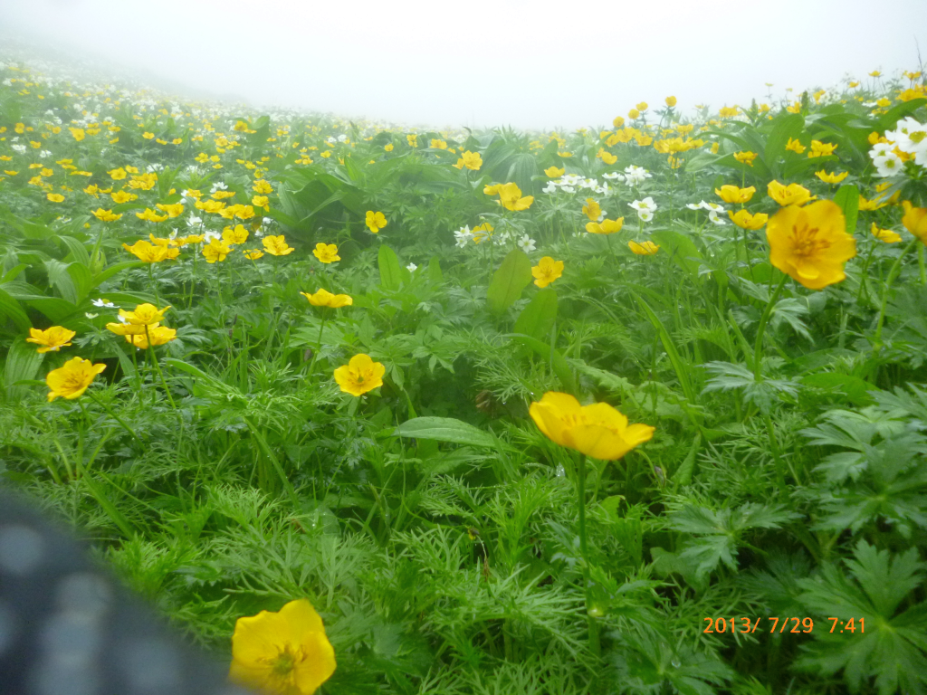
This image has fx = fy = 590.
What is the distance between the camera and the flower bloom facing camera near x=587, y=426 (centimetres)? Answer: 17.7 cm.
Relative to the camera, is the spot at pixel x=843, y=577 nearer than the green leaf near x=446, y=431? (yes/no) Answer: Yes.
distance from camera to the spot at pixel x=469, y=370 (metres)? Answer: 0.422 m.
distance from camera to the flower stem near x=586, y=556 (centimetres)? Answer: 20.3 cm.
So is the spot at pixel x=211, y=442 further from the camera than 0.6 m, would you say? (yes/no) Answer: No.
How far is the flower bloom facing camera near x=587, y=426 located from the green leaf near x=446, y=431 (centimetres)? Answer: 16.5 cm.
